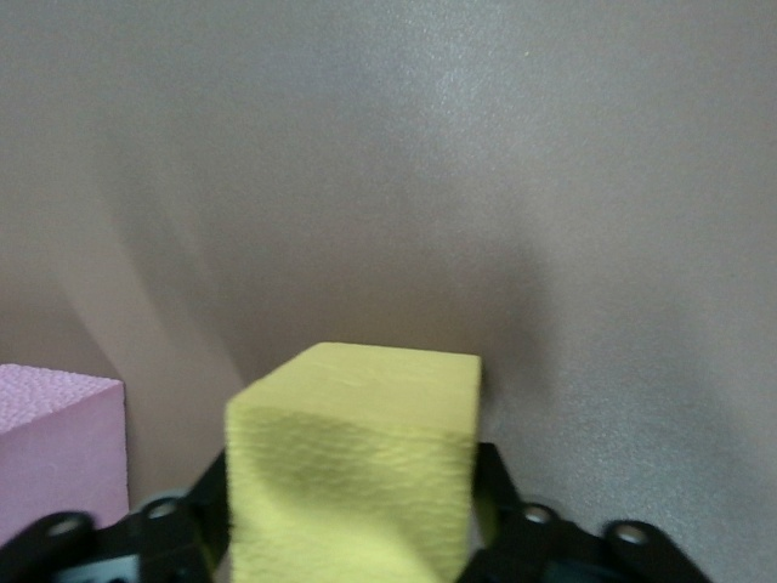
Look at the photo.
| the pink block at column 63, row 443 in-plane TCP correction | 0.109 m to the left, 0.008 m up. |
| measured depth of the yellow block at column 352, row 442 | 0.105 m. |
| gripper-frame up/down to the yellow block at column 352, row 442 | 0.035 m up. |
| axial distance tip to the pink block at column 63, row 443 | 0.005 m. |
